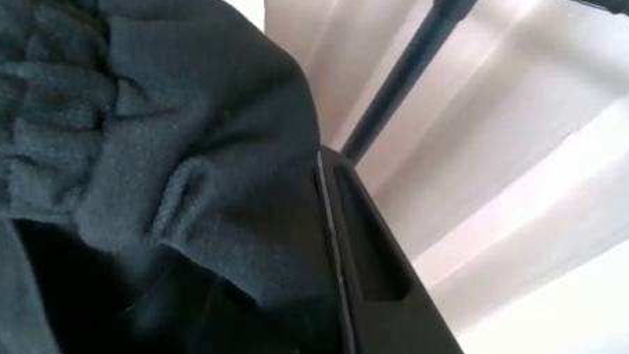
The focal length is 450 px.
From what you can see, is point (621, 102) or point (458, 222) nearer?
point (621, 102)

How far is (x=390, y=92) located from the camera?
0.339 meters

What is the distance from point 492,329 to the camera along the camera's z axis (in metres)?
0.868

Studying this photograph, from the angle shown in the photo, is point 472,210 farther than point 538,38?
Yes

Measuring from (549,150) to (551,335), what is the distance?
36.7cm

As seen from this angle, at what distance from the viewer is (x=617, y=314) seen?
0.711 m

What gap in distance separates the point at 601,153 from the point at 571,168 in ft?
0.134

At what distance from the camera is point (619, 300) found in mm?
694

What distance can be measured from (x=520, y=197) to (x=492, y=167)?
0.059 meters

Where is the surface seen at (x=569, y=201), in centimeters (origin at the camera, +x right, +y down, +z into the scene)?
(34.0, 3.4, 64.4)

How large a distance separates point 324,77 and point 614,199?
42.0 centimetres

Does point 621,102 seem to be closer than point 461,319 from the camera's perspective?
Yes

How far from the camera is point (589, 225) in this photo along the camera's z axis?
2.129 feet

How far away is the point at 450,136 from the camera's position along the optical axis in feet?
2.271

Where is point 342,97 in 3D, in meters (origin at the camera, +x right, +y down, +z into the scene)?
(0.039, -0.121, 0.698)

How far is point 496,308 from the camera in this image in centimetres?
83.3

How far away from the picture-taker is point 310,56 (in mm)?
699

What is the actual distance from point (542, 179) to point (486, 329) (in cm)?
36.5

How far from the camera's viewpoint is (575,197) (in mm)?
635

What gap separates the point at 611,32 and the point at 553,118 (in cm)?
11.5

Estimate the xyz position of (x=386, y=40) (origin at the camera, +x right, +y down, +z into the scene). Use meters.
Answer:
(0.091, -0.177, 0.600)
